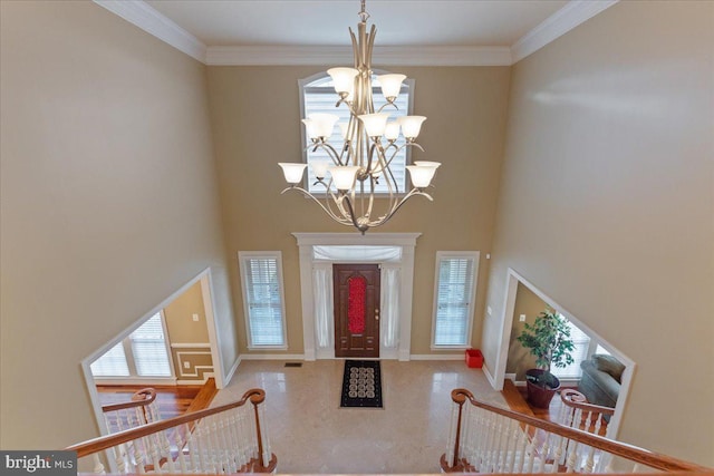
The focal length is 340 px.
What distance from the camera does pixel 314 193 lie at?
5.27 metres

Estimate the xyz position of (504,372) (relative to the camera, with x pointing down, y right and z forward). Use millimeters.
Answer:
(2129, 2332, 5387)

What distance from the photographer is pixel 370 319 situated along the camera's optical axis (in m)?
5.97

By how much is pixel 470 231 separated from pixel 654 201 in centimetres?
311

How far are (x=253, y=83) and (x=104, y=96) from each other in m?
2.24

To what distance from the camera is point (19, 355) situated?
2.19m

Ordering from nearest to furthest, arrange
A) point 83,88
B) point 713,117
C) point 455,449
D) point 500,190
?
point 713,117 < point 83,88 < point 455,449 < point 500,190

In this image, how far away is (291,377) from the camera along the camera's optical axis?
18.6ft

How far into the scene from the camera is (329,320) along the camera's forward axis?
5961mm

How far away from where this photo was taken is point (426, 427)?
15.1ft

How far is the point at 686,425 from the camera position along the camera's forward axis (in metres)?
2.14

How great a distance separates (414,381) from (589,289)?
3331mm

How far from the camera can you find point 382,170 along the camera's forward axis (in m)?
2.33

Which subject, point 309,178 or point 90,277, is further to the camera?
point 309,178

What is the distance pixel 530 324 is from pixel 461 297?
3.68 feet

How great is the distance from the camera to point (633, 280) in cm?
256

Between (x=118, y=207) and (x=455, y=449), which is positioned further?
(x=455, y=449)

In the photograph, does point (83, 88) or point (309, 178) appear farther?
point (309, 178)

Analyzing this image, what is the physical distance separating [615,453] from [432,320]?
429 centimetres

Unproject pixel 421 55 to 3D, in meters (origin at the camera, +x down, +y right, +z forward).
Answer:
(-2.49, 0.87, 4.65)

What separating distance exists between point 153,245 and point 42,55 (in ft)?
5.92

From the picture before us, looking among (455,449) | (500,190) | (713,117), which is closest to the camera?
(713,117)

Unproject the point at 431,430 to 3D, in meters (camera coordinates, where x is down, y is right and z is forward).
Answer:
(2.57, 0.99, 4.55)
